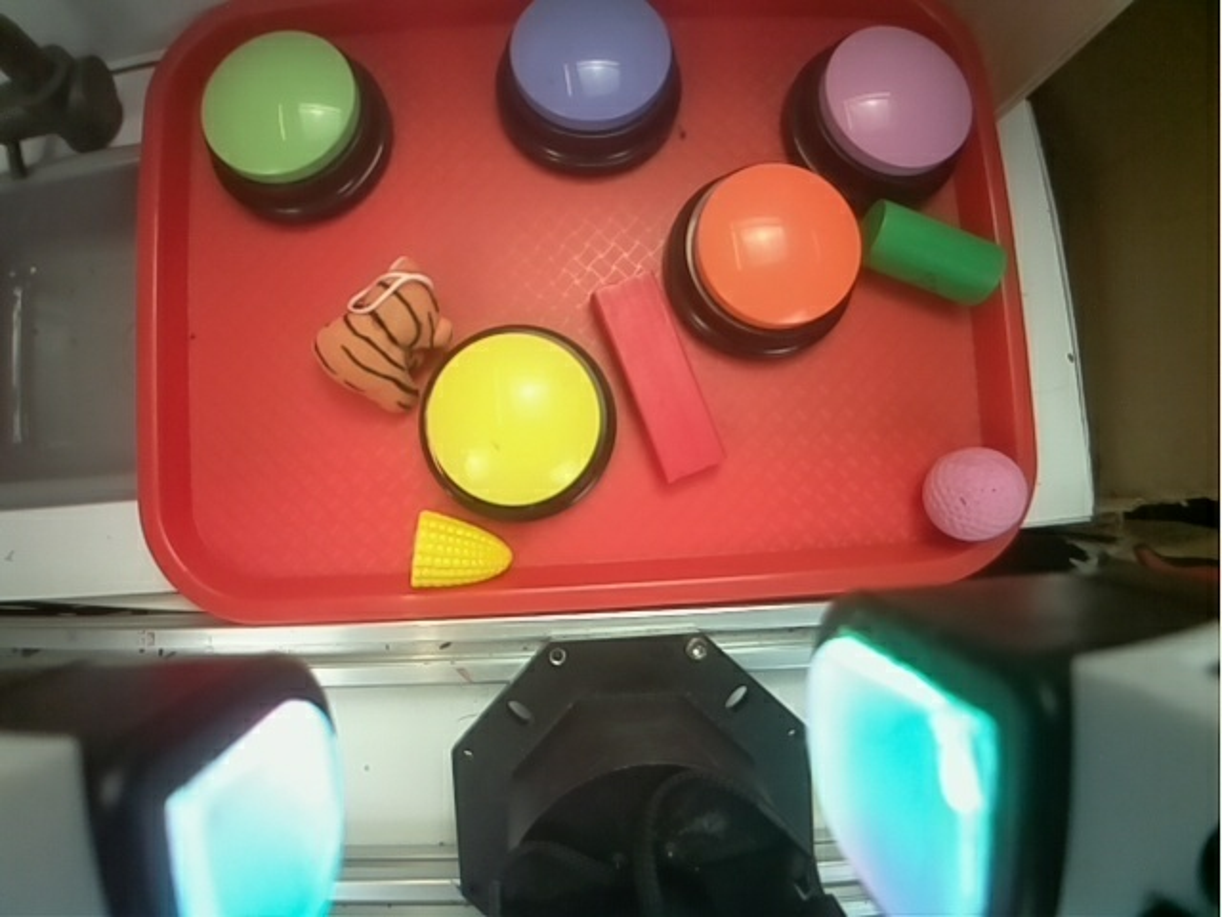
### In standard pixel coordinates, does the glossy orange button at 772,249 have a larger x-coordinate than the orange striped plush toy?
yes

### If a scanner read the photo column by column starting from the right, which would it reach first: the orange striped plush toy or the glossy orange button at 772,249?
the glossy orange button

